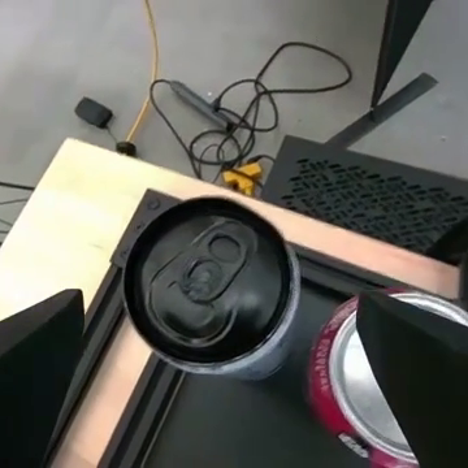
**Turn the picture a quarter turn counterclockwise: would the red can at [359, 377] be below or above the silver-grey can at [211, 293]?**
Above

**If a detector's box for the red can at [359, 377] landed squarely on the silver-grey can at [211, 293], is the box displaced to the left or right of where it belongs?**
Left

